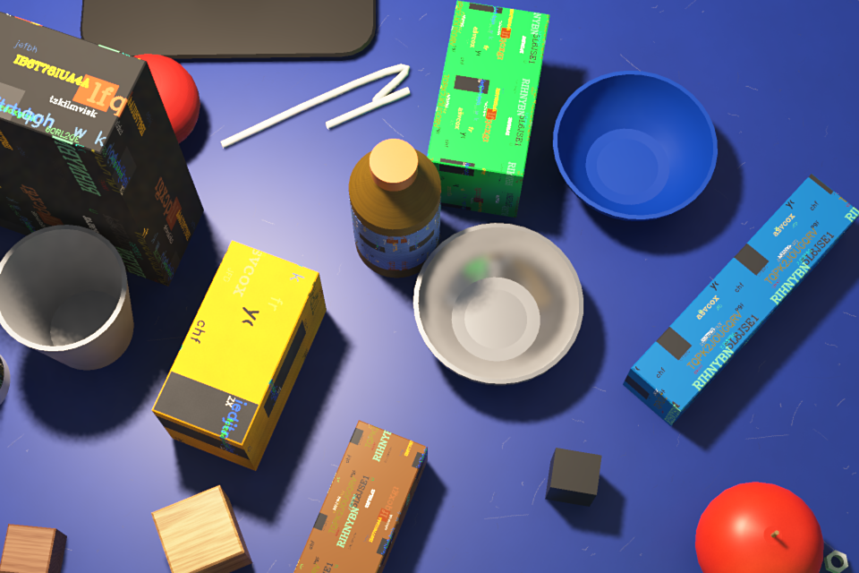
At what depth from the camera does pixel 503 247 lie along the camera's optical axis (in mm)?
939

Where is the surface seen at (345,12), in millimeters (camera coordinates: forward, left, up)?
(1014, 62, 204)

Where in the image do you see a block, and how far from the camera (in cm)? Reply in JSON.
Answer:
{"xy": [201, 534], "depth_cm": 84.5}

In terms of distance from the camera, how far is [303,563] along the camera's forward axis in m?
0.844

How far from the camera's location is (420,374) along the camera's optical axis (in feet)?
3.047

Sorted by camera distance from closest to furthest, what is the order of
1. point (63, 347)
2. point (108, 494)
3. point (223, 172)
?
point (63, 347), point (108, 494), point (223, 172)

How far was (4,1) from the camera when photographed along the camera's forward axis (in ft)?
3.370

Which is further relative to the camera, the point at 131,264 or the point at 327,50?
the point at 327,50

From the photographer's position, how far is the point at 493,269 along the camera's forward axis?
94.7 cm

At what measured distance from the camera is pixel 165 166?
859 millimetres

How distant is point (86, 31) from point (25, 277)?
21.7cm

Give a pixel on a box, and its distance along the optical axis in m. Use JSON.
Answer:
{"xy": [740, 299], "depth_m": 0.905}

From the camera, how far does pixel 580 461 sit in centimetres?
86.8

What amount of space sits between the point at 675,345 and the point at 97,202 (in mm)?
381

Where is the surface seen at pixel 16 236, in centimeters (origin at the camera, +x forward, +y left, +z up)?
(96.2, 29.2, 3.5)

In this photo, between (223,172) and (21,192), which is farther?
(223,172)

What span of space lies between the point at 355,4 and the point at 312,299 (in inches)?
10.08

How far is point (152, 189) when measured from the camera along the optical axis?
0.849 meters

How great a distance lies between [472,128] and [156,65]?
22.5cm
